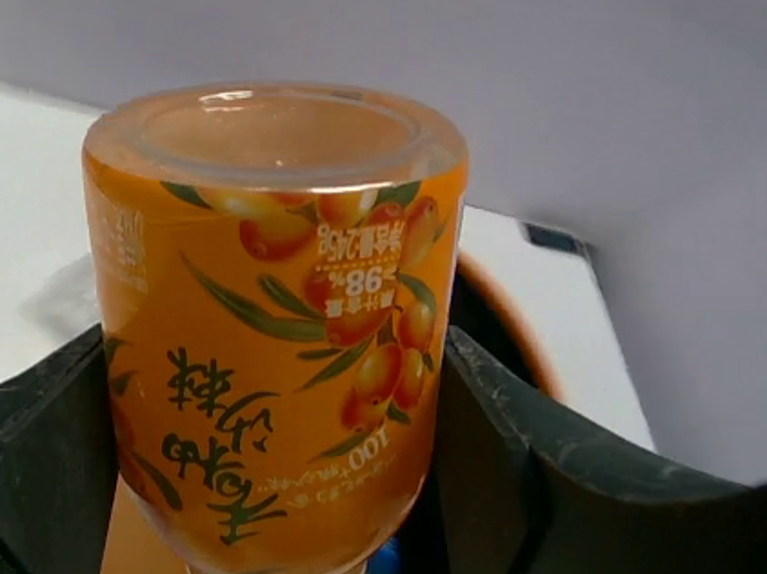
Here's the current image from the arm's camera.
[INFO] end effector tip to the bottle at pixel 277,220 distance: 6.4 centimeters
